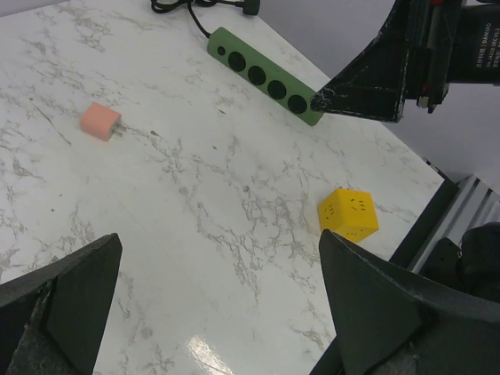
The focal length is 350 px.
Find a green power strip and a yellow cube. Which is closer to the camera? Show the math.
Green power strip: pixel (226, 46), depth ≈ 62.4 cm
Yellow cube: pixel (346, 212), depth ≈ 48.0 cm
Comparison: 48.0 < 62.4
Closer: yellow cube
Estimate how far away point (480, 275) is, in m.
0.42
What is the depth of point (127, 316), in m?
0.39
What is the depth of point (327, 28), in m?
0.74
